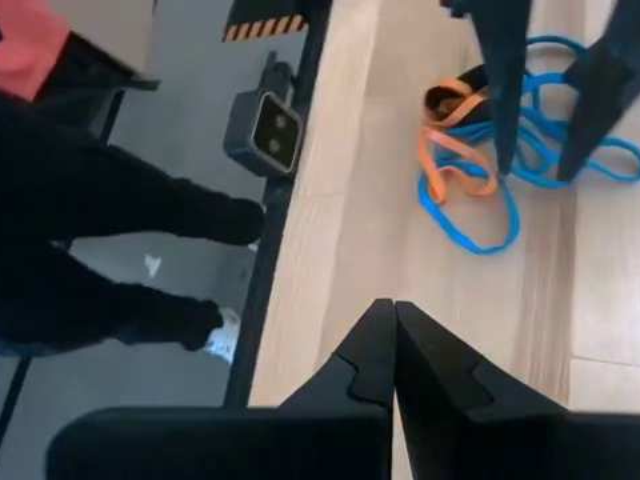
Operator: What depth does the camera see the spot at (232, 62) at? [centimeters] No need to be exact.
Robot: 173 centimeters
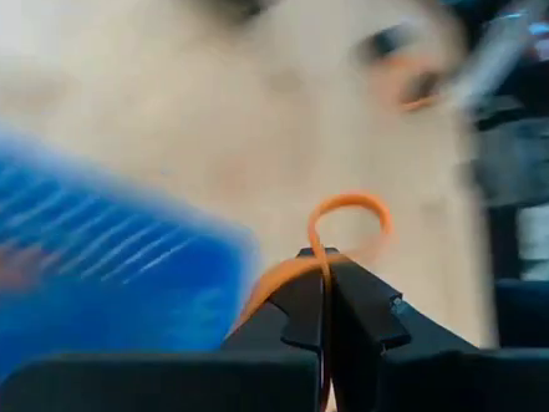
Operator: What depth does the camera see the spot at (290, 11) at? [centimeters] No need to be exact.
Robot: 29 centimeters
